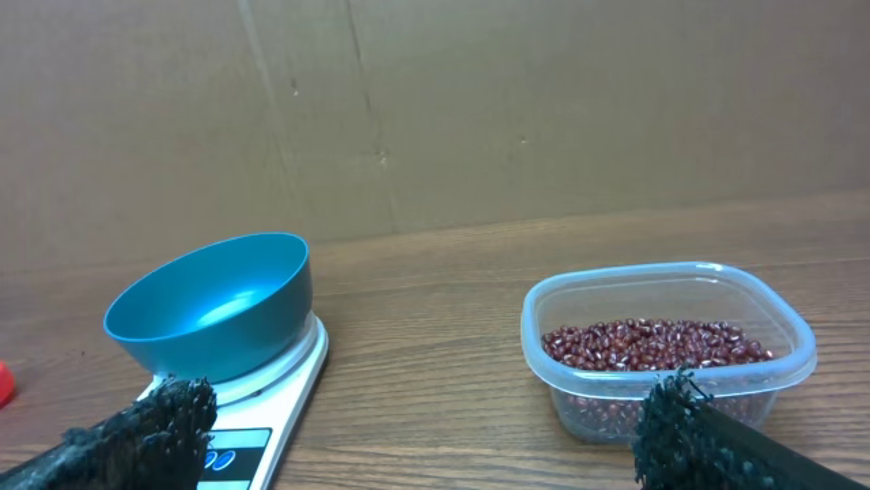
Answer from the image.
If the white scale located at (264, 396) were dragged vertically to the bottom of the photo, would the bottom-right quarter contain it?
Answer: no
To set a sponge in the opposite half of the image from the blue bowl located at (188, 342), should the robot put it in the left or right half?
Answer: right
